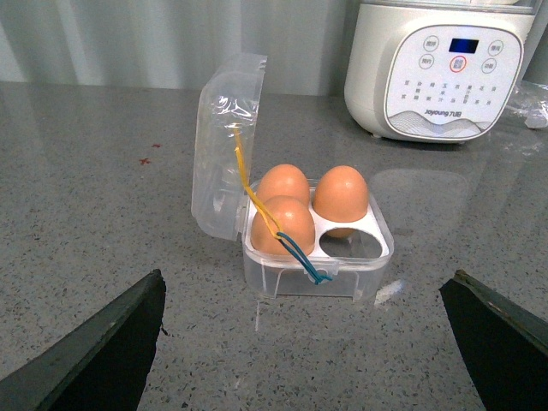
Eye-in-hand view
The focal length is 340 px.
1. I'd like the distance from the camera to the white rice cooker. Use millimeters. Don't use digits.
four hundred six millimetres
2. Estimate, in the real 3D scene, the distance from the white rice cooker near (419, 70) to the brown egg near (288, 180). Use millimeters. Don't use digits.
two hundred sixty-eight millimetres
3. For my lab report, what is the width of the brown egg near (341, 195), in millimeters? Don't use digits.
thirty-nine millimetres
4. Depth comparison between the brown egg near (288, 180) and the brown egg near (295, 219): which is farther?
the brown egg near (288, 180)
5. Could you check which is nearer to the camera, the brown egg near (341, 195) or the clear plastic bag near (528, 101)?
the brown egg
